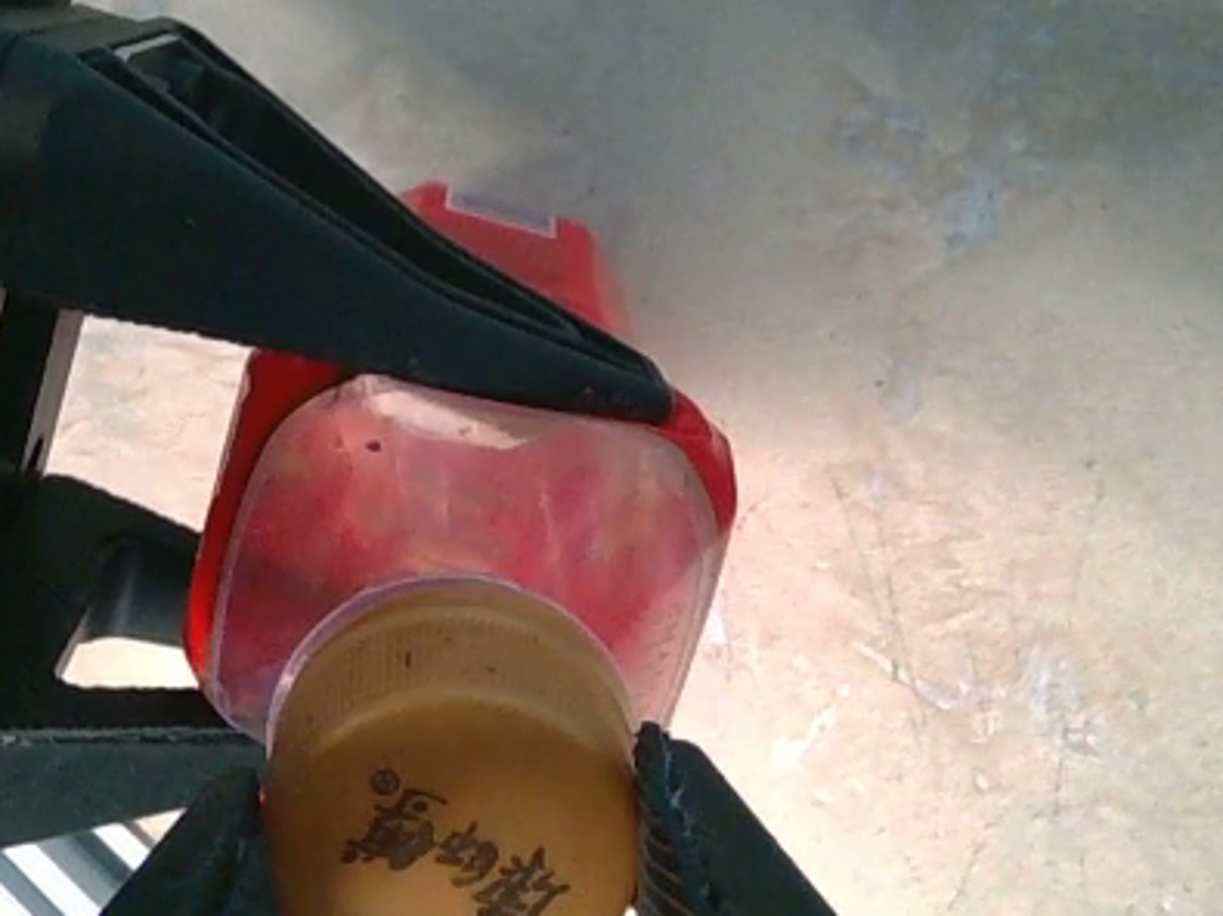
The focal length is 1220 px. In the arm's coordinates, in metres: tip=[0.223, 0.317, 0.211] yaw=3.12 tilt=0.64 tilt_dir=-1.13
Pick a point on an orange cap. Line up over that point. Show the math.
Orange cap: pixel (450, 750)
Where the gripper would land: (458, 817)
Gap right in the picture ~ 0.002 m
Gap up in the picture ~ 0.007 m
Picture right, in the arm's axes = (cos(yaw), sin(yaw)) = (cos(3.12), sin(3.12)) = (-1.000, 0.022)
Picture up, in the arm's axes = (-sin(yaw), cos(yaw)) = (-0.022, -1.000)
Move = gap right * picture right + gap up * picture up = 0.002 * (-1.000, 0.022) + 0.007 * (-0.022, -1.000) = (-0.002, -0.007) m
Target = tip + move = (0.223, 0.317) + (-0.002, -0.007) = (0.221, 0.310) m
Distance to move = sqrt((-0.002)**2 + (-0.007)**2) = 0.007 m
Already lined up (within 0.02 m)? 0.007 < 0.02, so yes
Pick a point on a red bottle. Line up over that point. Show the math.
Red bottle: pixel (456, 589)
Where the gripper would land: (458, 817)
Gap right in the picture ~ -0.001 m
Gap up in the picture ~ 0.018 m
Picture right, in the arm's axes = (cos(yaw), sin(yaw)) = (cos(3.12), sin(3.12)) = (-1.000, 0.022)
Picture up, in the arm's axes = (-sin(yaw), cos(yaw)) = (-0.022, -1.000)
Move = gap right * picture right + gap up * picture up = -0.001 * (-1.000, 0.022) + 0.018 * (-0.022, -1.000) = (0.001, -0.018) m
Target = tip + move = (0.223, 0.317) + (0.001, -0.018) = (0.224, 0.299) m
Distance to move = sqrt(0.001**2 + (-0.018)**2) = 0.018 m
Already lined up (within 0.02 m)? 0.018 < 0.02, so yes
